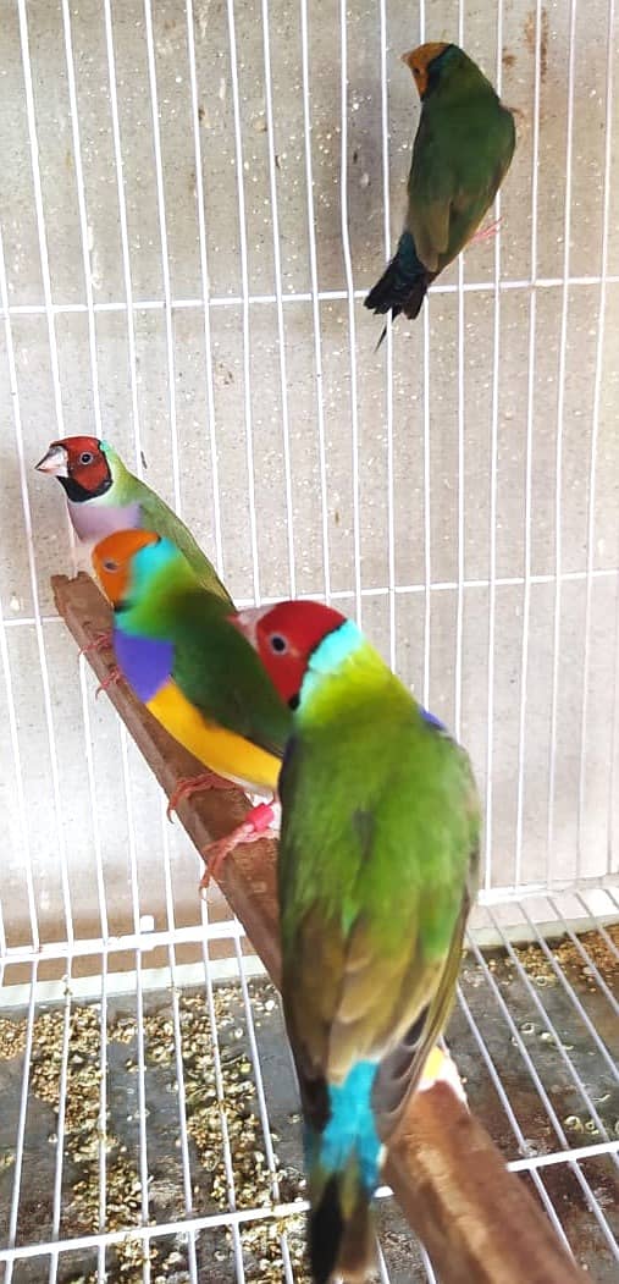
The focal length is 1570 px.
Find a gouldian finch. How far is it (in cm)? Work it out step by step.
Pixel: (193, 670)
Edge pixels: (121, 530), (272, 821)
Apparent size = sqrt((272 - 121)^2 + (821 - 530)^2) = 328 px
True size: about 8.0 cm
Distance = focal length * true size / apparent size = 1570 * 8.0 / 328 = 38.3 cm
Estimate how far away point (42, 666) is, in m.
0.510
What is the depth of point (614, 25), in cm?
48.5
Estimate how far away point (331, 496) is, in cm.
52.1
